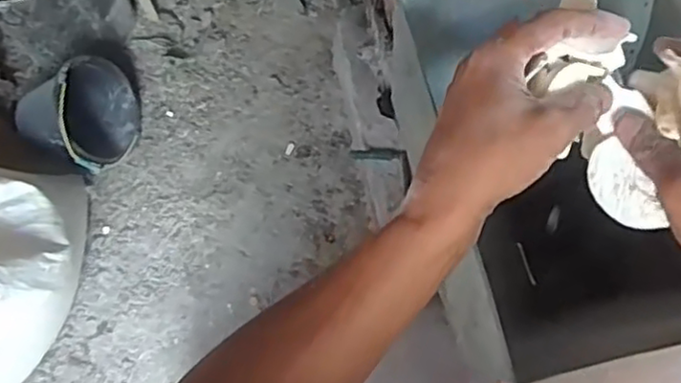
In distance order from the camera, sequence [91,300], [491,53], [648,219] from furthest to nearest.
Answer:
[91,300] > [648,219] > [491,53]

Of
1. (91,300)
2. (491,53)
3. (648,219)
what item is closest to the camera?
(491,53)

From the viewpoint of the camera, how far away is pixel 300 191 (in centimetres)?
177.5

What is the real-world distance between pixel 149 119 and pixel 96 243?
1.274 ft

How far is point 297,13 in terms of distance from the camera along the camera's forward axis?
1988mm

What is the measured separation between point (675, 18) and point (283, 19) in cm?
161.4

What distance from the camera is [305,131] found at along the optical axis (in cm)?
181.8

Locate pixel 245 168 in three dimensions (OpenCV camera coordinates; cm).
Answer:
(-25.1, -6.8, 180.9)

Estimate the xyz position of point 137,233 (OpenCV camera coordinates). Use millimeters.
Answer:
(-511, 100, 1743)

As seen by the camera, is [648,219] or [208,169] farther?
[208,169]

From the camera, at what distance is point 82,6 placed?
181.9 cm

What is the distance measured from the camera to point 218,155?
183.0 centimetres

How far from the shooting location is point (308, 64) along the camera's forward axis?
191.4cm

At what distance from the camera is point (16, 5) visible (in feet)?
5.68

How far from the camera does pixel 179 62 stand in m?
1.99

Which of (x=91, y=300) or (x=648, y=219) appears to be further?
(x=91, y=300)

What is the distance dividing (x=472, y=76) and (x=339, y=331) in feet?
0.50

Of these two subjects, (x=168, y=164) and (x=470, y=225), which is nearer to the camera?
(x=470, y=225)

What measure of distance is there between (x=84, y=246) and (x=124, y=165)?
0.24 meters

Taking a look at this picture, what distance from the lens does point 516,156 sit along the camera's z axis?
337 millimetres

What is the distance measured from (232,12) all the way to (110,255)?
0.81 m

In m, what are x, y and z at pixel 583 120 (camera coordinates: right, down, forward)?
(0.131, -0.039, 0.350)

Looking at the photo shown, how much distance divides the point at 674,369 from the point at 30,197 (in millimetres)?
1462
